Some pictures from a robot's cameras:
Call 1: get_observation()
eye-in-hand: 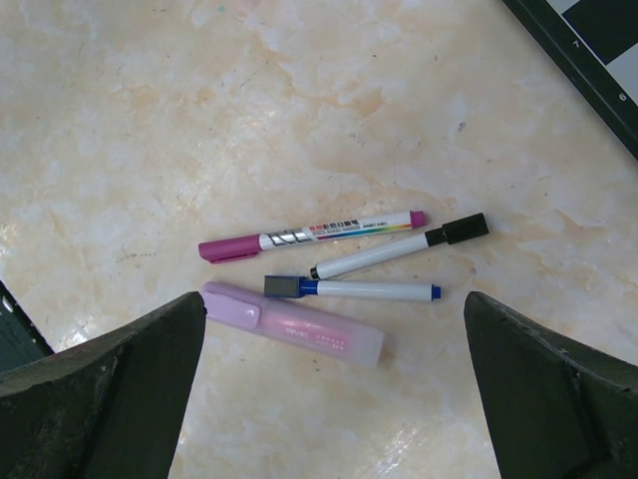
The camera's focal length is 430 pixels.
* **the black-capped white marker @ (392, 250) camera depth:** 24.5 cm.
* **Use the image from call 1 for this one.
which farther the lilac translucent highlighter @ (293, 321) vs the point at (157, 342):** The lilac translucent highlighter @ (293, 321).
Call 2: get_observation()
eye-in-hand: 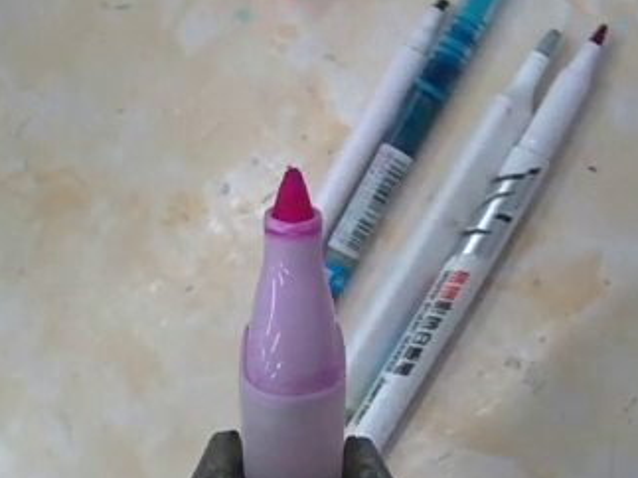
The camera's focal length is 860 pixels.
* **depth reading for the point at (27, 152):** 28.6 cm.
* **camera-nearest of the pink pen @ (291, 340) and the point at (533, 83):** The pink pen @ (291, 340).
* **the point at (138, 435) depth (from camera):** 25.0 cm.
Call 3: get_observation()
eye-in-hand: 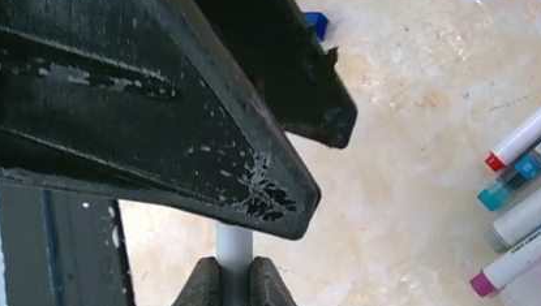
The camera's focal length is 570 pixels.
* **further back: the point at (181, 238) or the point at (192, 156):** The point at (181, 238).
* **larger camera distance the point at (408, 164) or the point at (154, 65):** The point at (408, 164).
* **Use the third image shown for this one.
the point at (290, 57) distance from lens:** 14.3 cm.
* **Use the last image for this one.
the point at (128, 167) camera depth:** 11.4 cm.
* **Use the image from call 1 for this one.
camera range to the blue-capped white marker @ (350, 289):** 25.1 cm.
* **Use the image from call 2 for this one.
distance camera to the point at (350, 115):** 23.9 cm.
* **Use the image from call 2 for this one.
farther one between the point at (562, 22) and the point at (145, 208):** The point at (145, 208).
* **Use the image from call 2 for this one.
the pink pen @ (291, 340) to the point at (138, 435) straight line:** 15.9 cm.
